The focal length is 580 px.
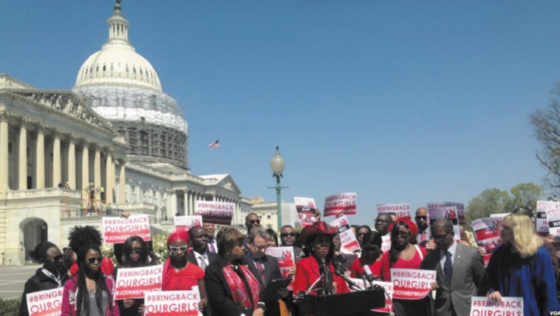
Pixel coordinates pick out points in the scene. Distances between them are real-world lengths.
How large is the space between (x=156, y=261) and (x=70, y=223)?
39.1m

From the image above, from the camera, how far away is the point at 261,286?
22.8 feet

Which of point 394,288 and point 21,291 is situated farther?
point 21,291

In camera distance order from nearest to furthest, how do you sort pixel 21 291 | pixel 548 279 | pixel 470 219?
pixel 548 279
pixel 21 291
pixel 470 219

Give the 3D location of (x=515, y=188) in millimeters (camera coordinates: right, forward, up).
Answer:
(30903, 76062, -4015)

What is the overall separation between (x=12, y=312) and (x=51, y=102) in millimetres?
44531

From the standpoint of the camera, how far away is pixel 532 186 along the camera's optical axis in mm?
74938

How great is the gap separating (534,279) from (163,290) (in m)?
4.40

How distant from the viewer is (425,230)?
11.5m

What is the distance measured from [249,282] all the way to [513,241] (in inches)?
116

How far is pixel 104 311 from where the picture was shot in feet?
22.1

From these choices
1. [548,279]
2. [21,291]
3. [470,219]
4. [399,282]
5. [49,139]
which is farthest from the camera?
[470,219]

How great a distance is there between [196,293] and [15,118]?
46044 mm

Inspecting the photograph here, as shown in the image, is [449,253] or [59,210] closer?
[449,253]

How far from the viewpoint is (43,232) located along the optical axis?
48406 mm

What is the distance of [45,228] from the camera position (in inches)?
1891

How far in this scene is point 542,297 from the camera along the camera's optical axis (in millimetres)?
6148

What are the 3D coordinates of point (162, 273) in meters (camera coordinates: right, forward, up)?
(-1.53, 7.52, -1.50)

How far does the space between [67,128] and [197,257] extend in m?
50.1

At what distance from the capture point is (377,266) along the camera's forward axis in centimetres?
795

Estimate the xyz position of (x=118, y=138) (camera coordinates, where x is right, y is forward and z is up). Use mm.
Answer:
(-19094, 68688, 2341)

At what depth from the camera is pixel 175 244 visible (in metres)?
7.38

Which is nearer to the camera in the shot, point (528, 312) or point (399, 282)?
point (528, 312)
